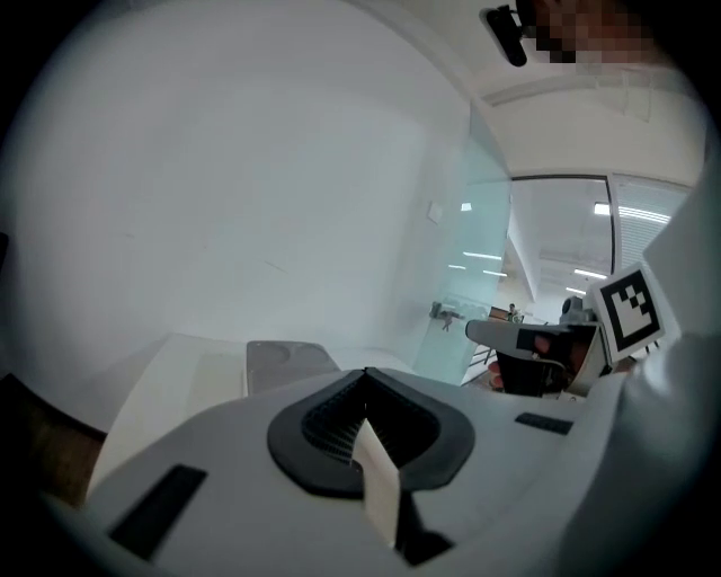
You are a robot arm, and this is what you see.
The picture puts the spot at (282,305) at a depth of 478 millimeters.
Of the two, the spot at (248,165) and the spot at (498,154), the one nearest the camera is the spot at (248,165).
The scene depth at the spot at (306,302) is 517 millimeters.
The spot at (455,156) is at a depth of 720 millimeters.
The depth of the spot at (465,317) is 972 millimeters.
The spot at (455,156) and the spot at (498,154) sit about 646 millimeters from each other.
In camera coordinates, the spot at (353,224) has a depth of 537 millimeters.
